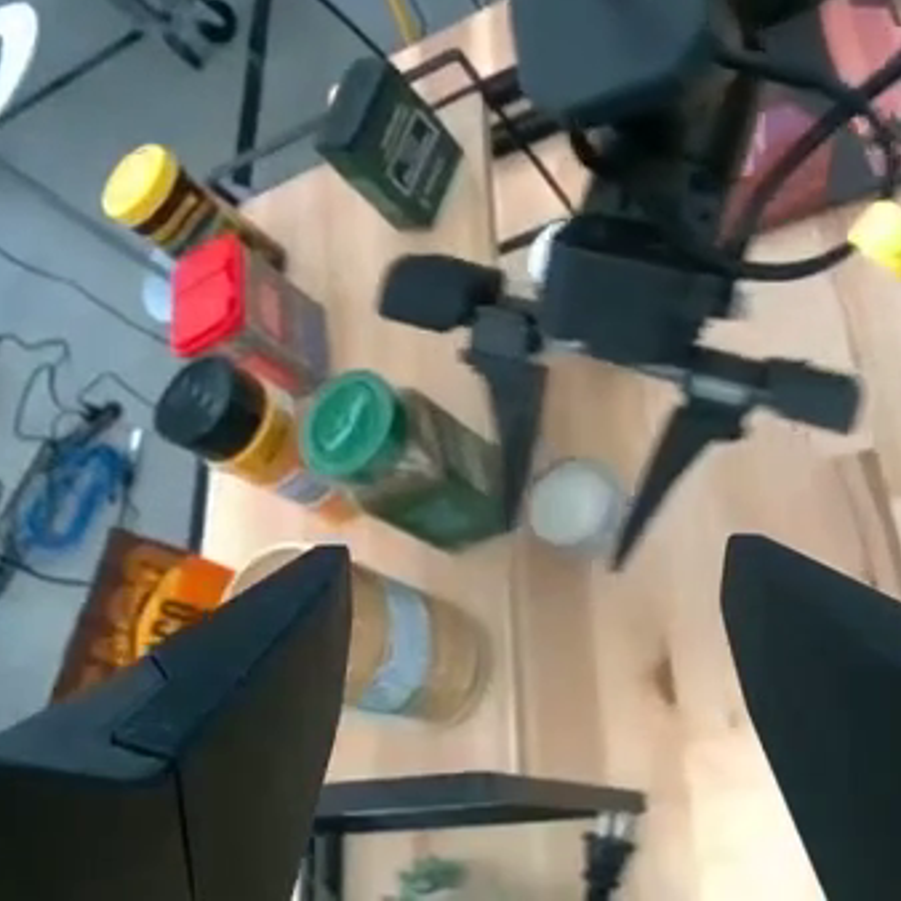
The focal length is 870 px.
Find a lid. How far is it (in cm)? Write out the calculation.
Location: (211, 406)
Opposite edges: (187, 446), (239, 369)
Size in pixels = √((239 − 187)² + (446 − 369)²) = 93 px
Physical size ≈ 4.0 cm
Depth = focal length × physical size ÷ size in pixels = 870 × 4.0 ÷ 93 = 37.4 cm
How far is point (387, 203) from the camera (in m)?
0.487
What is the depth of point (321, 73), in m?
2.280
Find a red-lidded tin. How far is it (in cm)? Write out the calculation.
Location: (246, 318)
Opposite edges: (170, 281), (326, 337)
Size in pixels = √((326 − 170)² + (337 − 281)²) = 166 px
Physical size ≈ 9.1 cm
Depth = focal length × physical size ÷ size in pixels = 870 × 9.1 ÷ 166 = 47.7 cm
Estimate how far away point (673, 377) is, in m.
0.332
